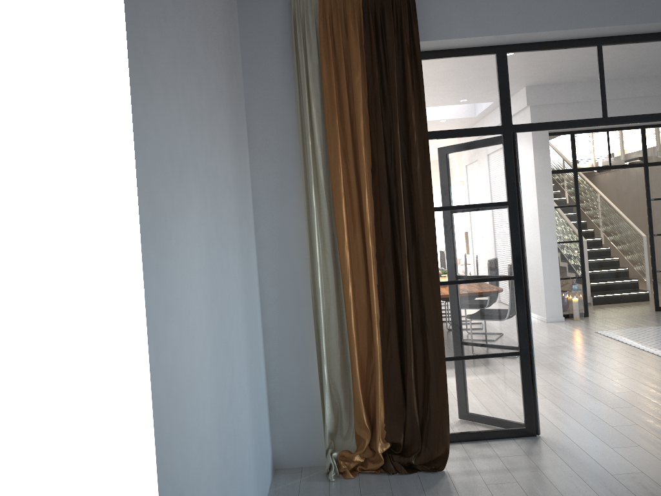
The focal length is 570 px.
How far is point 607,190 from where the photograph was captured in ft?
43.6

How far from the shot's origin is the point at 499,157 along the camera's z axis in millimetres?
3946

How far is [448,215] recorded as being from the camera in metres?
3.95

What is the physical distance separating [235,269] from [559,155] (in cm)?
675

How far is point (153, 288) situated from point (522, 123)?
312 cm

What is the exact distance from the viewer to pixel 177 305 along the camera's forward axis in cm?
179

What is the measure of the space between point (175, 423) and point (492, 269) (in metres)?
2.77

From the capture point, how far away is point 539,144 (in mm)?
8116

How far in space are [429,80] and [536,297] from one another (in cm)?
545

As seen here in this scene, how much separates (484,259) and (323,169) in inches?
50.6

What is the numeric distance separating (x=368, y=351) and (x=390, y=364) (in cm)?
16

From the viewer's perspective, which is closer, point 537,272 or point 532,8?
point 532,8

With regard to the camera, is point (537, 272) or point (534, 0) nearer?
point (534, 0)

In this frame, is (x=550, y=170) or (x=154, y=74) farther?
(x=550, y=170)

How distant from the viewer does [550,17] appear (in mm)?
3725

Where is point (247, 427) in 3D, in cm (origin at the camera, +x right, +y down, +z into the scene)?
(-42, 98, 288)

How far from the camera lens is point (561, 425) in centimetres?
410

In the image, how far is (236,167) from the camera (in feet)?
10.4

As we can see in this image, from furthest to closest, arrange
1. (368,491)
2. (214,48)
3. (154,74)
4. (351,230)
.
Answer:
(351,230)
(368,491)
(214,48)
(154,74)

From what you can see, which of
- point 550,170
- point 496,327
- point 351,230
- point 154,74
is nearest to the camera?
point 154,74

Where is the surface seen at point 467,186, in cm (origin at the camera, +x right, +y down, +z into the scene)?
(95, -32, 395)

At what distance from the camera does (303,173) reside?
3683 mm

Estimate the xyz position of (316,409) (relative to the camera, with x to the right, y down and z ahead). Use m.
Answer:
(-0.09, 1.15, 3.73)
